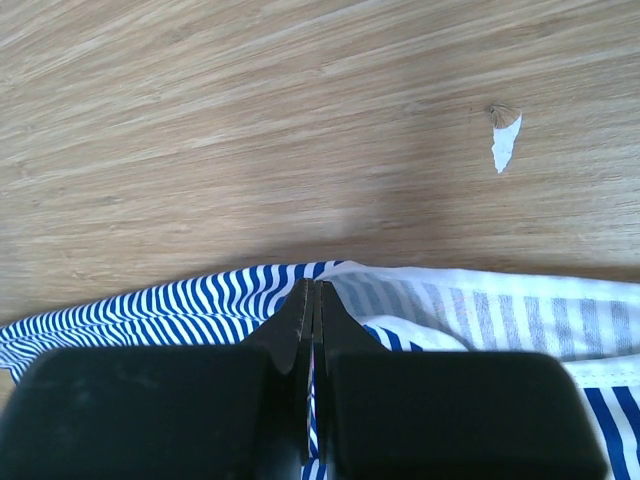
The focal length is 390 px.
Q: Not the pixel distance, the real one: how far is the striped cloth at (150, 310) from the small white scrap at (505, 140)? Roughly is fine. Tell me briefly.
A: Estimated: 0.23 meters.
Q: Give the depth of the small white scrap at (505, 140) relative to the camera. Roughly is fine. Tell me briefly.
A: It's roughly 0.14 meters from the lens.
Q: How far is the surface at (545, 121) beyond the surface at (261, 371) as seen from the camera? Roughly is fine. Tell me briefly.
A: I'd say 0.09 meters.
